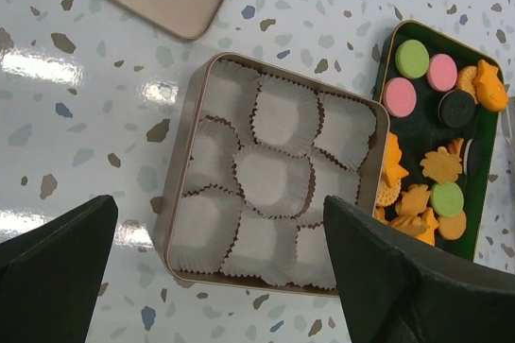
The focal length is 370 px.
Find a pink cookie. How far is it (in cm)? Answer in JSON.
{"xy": [441, 76], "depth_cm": 43.1}
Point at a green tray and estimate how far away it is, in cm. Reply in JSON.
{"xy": [420, 130], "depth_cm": 43.0}
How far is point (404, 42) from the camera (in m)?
0.412
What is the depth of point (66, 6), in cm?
30.3
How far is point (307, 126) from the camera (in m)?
0.362
